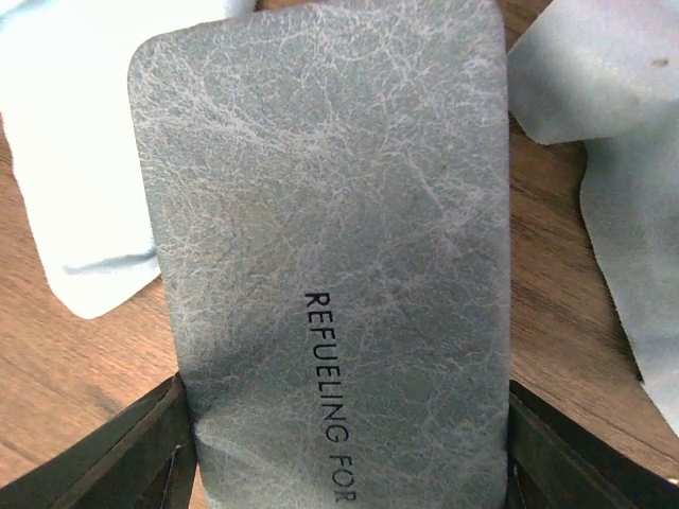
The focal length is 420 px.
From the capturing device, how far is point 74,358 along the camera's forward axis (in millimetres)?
154

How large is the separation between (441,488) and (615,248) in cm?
7.2

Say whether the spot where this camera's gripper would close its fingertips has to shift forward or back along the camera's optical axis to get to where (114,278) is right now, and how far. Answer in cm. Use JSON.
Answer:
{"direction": "forward", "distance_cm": 3.0}

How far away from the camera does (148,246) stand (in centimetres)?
12.8

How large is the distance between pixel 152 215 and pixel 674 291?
0.120 metres

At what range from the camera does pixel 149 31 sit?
0.369 feet

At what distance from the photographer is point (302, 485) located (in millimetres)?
84

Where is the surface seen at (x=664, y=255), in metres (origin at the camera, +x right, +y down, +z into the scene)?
(0.079, 0.000, 0.099)

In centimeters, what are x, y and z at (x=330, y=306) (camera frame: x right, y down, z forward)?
(-0.1, 1.0, 7.5)

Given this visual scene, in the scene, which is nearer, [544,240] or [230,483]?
[230,483]

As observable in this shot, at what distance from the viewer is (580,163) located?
4.05 inches

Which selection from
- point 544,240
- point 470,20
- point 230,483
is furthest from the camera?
point 544,240

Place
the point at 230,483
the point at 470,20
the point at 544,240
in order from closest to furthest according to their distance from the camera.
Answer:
the point at 470,20 < the point at 230,483 < the point at 544,240

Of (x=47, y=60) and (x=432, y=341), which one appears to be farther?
(x=47, y=60)

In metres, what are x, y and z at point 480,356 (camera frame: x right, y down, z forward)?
(0.025, 0.018, 0.073)

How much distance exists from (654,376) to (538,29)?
3.64 inches

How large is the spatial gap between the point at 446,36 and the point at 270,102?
29 mm

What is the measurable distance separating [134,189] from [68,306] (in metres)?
0.054

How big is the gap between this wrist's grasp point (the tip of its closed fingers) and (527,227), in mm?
66

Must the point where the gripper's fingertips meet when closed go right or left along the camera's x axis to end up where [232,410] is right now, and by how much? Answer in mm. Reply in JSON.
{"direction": "left", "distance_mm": 23}

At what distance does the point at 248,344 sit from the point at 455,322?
0.039 metres

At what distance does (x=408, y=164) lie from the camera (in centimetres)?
6.8

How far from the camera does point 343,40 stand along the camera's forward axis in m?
0.064

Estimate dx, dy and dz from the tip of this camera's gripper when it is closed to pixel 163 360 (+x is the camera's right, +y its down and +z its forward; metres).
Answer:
(-0.063, 0.003, 0.050)

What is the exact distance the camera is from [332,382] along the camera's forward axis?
0.078 m

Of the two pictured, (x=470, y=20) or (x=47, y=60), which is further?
(x=47, y=60)

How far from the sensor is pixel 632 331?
4.18 inches
